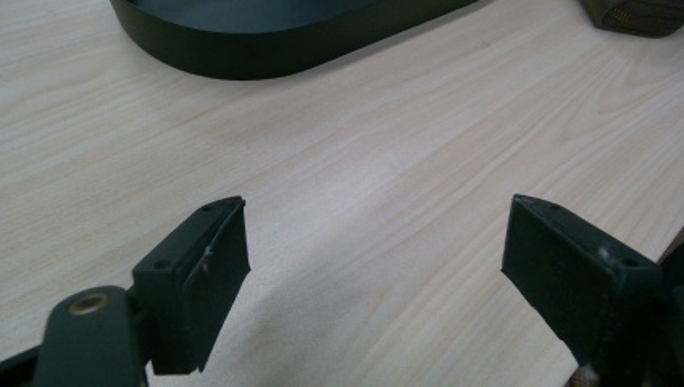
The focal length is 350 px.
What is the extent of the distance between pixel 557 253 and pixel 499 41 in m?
0.21

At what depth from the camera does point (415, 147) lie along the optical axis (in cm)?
18.3

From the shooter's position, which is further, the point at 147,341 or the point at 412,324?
the point at 412,324

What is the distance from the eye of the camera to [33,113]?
0.16 m

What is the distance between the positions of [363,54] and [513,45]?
107mm

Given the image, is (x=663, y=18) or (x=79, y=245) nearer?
(x=79, y=245)

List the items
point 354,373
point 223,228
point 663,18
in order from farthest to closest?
point 663,18 > point 354,373 > point 223,228

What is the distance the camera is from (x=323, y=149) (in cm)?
17.5

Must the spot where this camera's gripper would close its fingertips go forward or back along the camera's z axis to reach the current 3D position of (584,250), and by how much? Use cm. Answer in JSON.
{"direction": "back", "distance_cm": 4.4}

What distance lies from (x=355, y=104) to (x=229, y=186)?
0.08 metres

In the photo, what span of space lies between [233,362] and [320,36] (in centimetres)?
15.8

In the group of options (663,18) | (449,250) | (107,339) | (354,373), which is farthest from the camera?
(663,18)

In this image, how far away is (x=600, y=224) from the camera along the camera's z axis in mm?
174

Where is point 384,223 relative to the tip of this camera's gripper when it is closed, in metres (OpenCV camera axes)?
(0.010, 0.006, 0.046)

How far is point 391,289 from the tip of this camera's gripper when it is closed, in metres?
0.05

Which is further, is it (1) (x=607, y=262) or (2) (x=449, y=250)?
(2) (x=449, y=250)

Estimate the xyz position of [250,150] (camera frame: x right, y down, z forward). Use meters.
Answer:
(-0.044, -0.021, 0.169)

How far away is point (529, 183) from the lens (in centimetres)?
18.1

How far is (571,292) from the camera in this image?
7.3cm

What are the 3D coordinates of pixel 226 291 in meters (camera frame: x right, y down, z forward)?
(-0.028, 0.023, 0.084)

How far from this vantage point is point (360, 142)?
18.0 centimetres

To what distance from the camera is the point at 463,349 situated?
0.14 meters

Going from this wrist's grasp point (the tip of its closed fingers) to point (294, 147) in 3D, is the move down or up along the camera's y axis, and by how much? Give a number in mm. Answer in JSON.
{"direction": "up", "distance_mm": 30}

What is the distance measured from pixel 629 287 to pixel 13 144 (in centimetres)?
22.2

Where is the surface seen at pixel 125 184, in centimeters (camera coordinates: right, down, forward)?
(-9.5, -0.4, 15.2)

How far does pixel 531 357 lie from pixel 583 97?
6.59 inches

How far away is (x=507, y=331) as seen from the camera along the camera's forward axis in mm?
143
